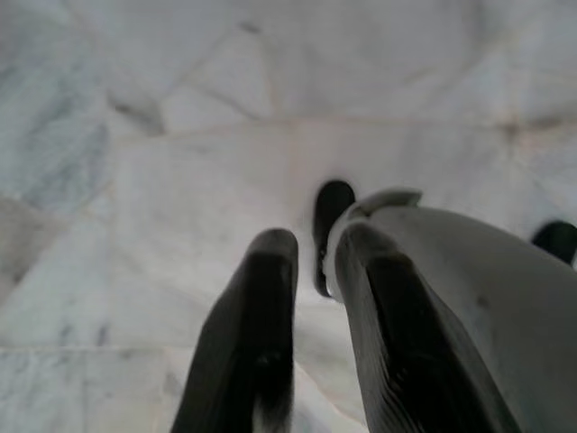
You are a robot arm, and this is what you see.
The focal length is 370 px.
From where this photo was taken, how far away is point [88, 255]? 68.8 centimetres.
How far is point [100, 189] from me, looking through this camera? 67.4 centimetres.
Point [439, 128] is how far from the camera? 60.9 centimetres.
Relative to the camera, is point [130, 379] nearer than point [539, 233]? Return a boolean. False
Let me know the depth of point [459, 135]. 60.8 centimetres.
distance camera point [105, 156] 66.7 centimetres.
